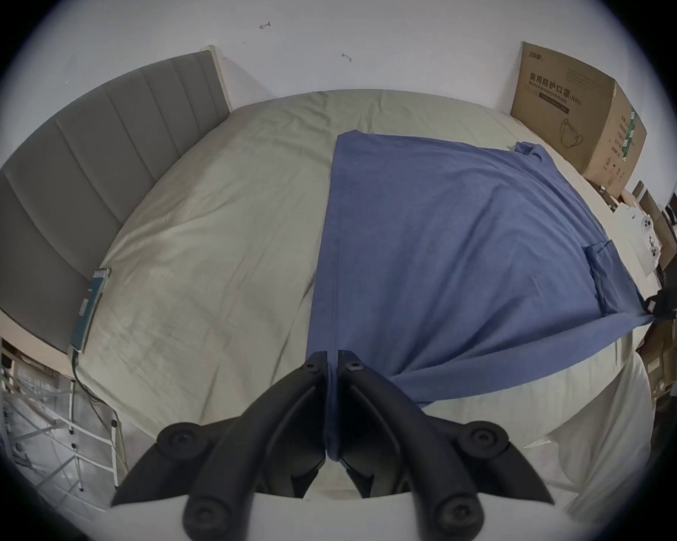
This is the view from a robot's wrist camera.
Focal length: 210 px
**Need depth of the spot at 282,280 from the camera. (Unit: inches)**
Maybe 8.2 inches.

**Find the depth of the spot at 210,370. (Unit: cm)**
About 15.7 centimetres from the camera.

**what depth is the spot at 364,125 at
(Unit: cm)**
Approximately 42.3 centimetres.

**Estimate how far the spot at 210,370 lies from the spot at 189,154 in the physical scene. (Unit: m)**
About 0.634 metres.

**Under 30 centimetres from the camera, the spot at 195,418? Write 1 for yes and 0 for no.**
1

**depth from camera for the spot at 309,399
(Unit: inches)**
About 2.9 inches.

